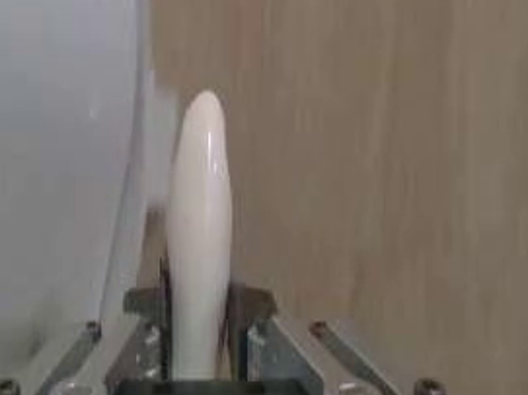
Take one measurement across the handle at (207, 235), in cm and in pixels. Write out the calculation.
Actual span ≈ 2.2 cm
Opposite edges: (166, 235), (232, 235)
Span in pixels = 232 − 166 = 66 px
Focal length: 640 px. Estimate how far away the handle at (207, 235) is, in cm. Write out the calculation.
Depth = focal length × actual span / span in pixels = 640 × 2.2 / 66 = 21.3 cm
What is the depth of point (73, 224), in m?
0.267
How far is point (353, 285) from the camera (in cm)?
51.3
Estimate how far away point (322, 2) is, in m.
0.560
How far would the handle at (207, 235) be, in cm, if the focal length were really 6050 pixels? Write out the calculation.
Depth = focal length × actual span / span in pixels = 6050 × 2.2 / 66 = 201.7 cm
